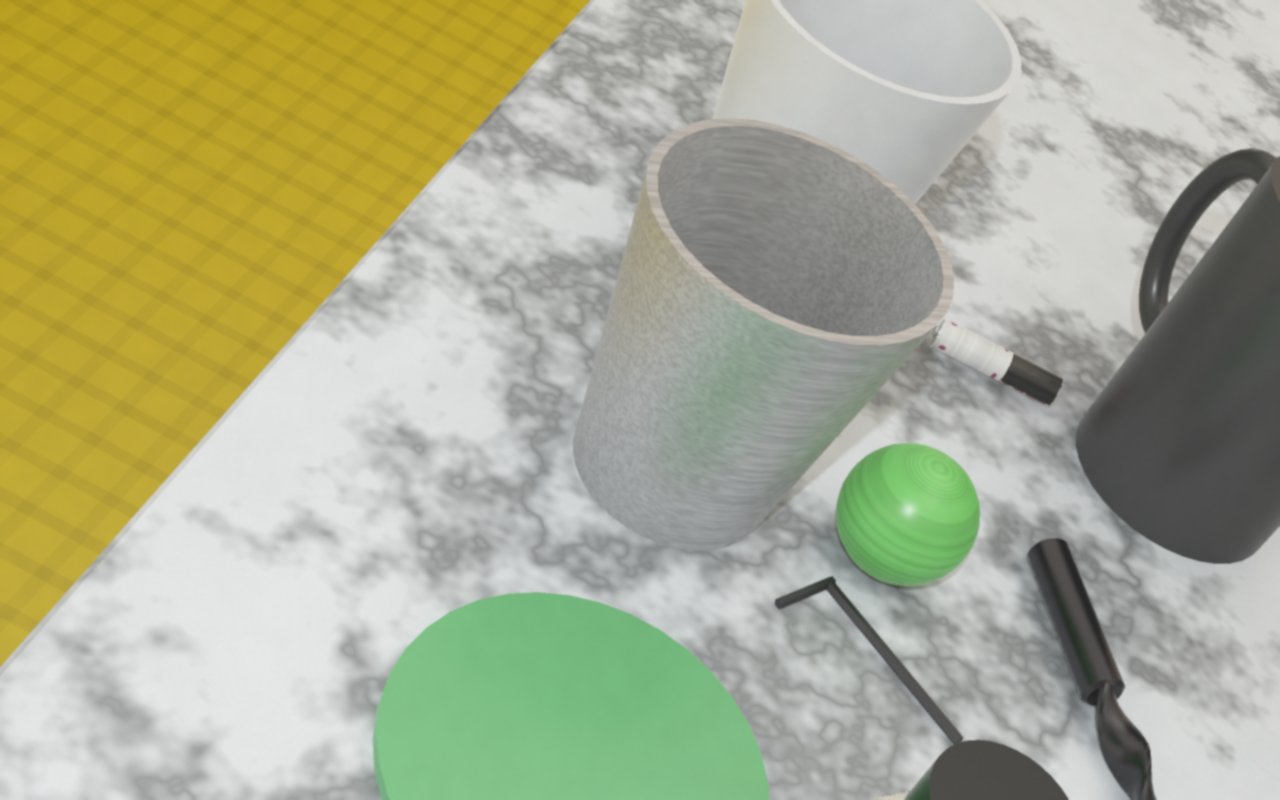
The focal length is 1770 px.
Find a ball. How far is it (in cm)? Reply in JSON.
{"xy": [908, 514], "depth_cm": 47.4}
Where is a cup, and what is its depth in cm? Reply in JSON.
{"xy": [732, 369], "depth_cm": 42.5}
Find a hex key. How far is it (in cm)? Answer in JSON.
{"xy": [877, 645], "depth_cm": 47.9}
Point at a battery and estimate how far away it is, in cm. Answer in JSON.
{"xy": [996, 362], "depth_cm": 58.0}
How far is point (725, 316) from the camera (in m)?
0.41
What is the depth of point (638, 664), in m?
0.44
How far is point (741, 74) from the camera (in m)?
0.55
